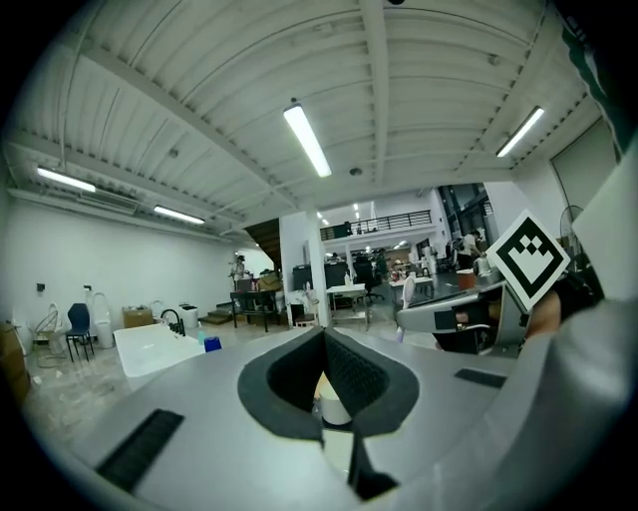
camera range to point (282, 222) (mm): 3760
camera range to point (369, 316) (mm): 2905
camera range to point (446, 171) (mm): 2505
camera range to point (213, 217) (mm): 3379
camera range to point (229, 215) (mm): 3487
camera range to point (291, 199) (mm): 3221
